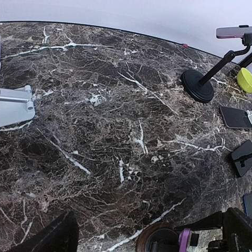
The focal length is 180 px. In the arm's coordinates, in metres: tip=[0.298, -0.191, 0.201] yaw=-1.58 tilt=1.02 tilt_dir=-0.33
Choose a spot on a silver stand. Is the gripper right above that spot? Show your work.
Silver stand: pixel (8, 105)
Going straight down, the gripper lands at: (93, 219)
Gap right in the image ≈ -0.171 m
Gap up in the image ≈ 0.147 m
Image right, in the arm's axes = (cos(yaw), sin(yaw)) = (cos(-1.58), sin(-1.58)) = (-0.009, -1.000)
Image up, in the arm's axes = (-sin(yaw), cos(yaw)) = (1.000, -0.009)
Move = gap right * image right + gap up * image up = -0.171 * (-0.009, -1.000) + 0.147 * (1.000, -0.009) = (0.149, 0.170) m
New position = tip + move = (0.298, -0.191) + (0.149, 0.170) = (0.447, -0.021) m
Length of the move = sqrt(0.149^2 + 0.170^2) = 0.226 m
Lined up (within 0.02 m)? 0.226 >= 0.02, so no
